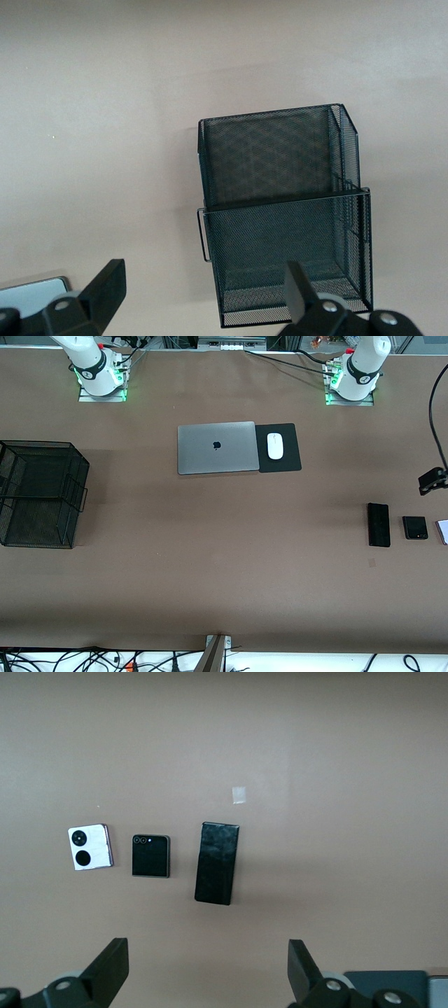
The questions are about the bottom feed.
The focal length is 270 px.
Is the long black slab near (217,863) within a radius of 17 cm around the gripper fingertips? (Y/N) N.
